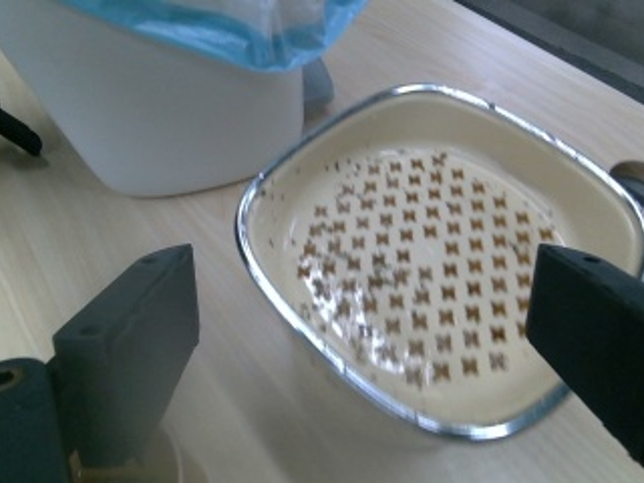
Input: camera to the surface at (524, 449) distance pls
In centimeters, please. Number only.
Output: 24.3
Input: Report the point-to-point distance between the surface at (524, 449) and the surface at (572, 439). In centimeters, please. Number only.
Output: 2.9
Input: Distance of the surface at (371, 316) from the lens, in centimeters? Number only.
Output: 18.0
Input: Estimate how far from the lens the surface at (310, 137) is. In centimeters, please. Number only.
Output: 20.3
